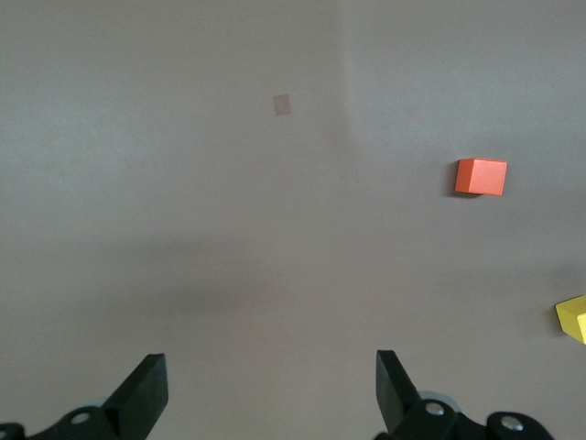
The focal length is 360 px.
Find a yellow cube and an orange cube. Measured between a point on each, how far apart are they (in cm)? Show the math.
Yellow cube: pixel (572, 309), depth ≈ 54.5 cm
Orange cube: pixel (481, 176), depth ≈ 50.2 cm
Difference across the image ≈ 26.0 cm
Depth difference = 54.5 − 50.2 = 4.3 cm
Distance = √(difference across the image² + depth difference²) = √(26.0² + 4.3²) = 26.4 cm
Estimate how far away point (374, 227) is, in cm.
55.9
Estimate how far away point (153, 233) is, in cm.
56.5
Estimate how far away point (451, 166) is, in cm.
54.5
